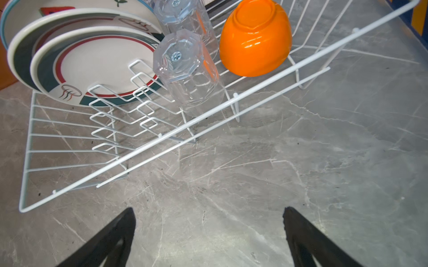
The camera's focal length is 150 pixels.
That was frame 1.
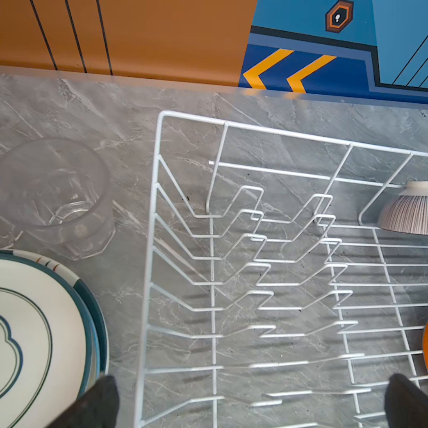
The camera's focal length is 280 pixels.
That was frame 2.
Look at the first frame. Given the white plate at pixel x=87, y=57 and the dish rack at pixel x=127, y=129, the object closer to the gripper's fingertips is the white plate.
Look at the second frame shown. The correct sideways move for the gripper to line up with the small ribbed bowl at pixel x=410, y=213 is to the right.
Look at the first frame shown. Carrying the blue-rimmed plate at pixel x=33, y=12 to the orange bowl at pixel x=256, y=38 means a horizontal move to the right in the frame.
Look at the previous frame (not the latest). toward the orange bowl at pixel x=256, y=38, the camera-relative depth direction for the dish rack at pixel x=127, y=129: closer
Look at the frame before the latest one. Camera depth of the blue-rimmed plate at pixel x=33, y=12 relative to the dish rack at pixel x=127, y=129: closer.
